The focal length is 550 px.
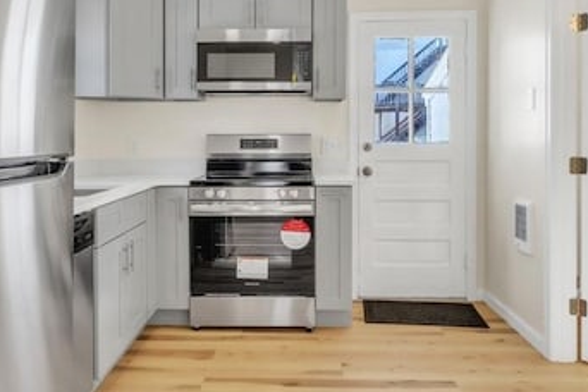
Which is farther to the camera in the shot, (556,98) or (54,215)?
(556,98)

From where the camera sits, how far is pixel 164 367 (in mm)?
2973

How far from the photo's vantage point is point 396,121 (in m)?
3.99

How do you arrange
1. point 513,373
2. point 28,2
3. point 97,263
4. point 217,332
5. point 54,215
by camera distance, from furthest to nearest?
point 217,332 → point 513,373 → point 97,263 → point 54,215 → point 28,2

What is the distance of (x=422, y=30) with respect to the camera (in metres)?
3.89

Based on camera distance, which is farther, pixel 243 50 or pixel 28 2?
pixel 243 50

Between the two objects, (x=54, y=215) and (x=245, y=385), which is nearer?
(x=54, y=215)

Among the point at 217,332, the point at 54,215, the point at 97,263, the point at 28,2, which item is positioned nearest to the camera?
the point at 28,2

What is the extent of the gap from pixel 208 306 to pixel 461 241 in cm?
187

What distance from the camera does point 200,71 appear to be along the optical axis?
11.8ft

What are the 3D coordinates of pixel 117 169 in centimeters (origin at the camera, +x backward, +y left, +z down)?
(-394, 129, -20)

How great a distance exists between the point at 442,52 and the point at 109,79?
2343mm

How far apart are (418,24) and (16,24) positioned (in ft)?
10.6

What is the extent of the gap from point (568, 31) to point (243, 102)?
2105mm

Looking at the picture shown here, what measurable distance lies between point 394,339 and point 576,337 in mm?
963

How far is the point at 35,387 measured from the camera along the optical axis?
55.1 inches

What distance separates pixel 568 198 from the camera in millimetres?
2986

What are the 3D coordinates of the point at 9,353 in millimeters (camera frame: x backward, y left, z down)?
(-1271, 652, 354)

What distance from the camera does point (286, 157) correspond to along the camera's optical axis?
154 inches

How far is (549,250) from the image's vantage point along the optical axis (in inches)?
119

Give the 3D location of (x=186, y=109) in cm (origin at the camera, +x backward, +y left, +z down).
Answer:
(-392, 79, -64)

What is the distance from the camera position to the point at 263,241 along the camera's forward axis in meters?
3.48

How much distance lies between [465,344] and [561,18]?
1.90 m
